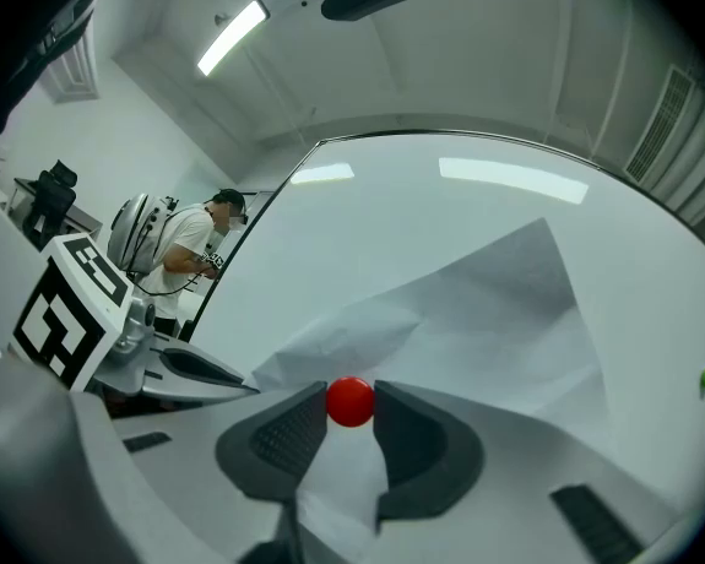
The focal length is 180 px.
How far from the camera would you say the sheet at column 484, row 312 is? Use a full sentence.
The distance between the lens and the sheet at column 484, row 312 is 0.151 m.
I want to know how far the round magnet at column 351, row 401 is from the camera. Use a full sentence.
From the lens, the round magnet at column 351, row 401 is about 0.101 m away.
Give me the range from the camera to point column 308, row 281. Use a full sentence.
Point column 308, row 281 sits 0.244 m from the camera.
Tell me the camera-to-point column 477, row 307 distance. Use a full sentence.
Point column 477, row 307 appears at a camera distance of 0.156 m.
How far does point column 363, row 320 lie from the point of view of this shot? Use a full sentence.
From where the picture was taken, point column 363, row 320 is about 0.183 m away.
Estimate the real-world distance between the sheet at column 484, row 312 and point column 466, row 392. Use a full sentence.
The vector from the sheet at column 484, row 312 to point column 466, row 392 has a length of 0.075 m.
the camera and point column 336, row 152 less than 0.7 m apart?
yes
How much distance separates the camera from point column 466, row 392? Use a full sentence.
The depth of point column 466, row 392 is 0.129 m.
